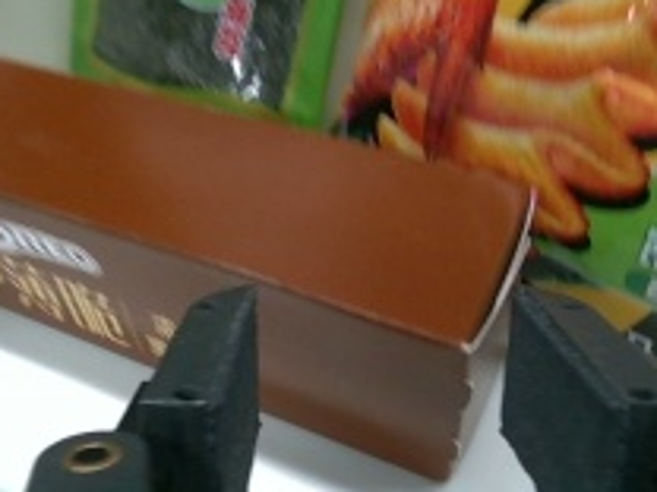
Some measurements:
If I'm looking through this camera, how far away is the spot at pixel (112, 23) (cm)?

24.4 cm

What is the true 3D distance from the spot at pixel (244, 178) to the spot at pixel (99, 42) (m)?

0.125 m

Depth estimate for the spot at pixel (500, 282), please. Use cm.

13.1 cm

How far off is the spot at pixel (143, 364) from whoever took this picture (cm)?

18.1 cm

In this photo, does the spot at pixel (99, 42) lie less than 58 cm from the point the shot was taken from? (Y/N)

Y

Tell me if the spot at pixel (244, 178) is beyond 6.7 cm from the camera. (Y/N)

Y

